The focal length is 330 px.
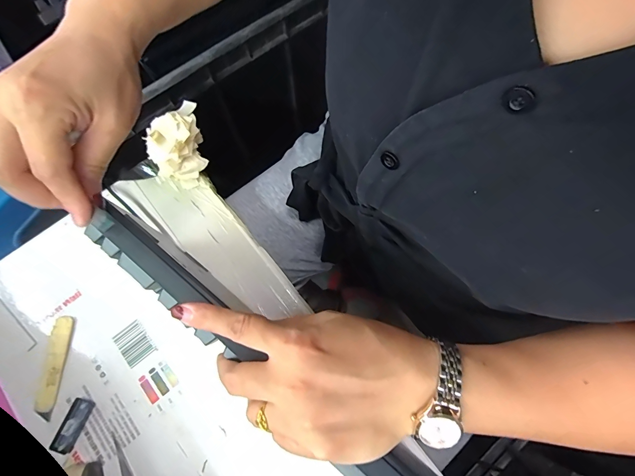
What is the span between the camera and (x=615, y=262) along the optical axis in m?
0.147

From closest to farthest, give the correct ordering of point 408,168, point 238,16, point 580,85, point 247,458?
point 580,85
point 408,168
point 247,458
point 238,16

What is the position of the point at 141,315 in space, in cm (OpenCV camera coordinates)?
(-19.6, 8.7, 36.3)

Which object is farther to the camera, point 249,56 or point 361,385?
point 249,56

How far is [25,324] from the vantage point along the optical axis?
364 millimetres

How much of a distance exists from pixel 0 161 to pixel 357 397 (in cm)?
24.5

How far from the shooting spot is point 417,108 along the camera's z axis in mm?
167

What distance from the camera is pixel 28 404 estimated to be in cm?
33.7

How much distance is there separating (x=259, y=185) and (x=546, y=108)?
1.253ft

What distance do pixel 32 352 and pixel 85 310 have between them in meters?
0.066

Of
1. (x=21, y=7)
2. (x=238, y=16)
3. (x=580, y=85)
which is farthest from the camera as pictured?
(x=21, y=7)

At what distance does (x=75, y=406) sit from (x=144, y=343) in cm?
8.2

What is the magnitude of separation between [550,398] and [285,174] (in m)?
0.378

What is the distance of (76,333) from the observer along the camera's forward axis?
0.359 meters

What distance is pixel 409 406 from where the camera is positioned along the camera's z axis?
0.194 meters

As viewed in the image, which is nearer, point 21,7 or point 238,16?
point 238,16

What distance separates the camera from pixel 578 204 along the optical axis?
14.2 centimetres

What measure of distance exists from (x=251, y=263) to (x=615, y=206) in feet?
1.054

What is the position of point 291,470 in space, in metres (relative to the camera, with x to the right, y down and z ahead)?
(-0.026, 0.227, 0.319)

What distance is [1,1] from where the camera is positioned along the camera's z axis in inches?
21.19

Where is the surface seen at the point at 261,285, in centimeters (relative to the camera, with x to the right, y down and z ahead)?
(-6.5, 5.4, 37.4)

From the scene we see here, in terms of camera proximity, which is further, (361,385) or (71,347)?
(71,347)

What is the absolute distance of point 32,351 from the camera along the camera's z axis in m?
0.354
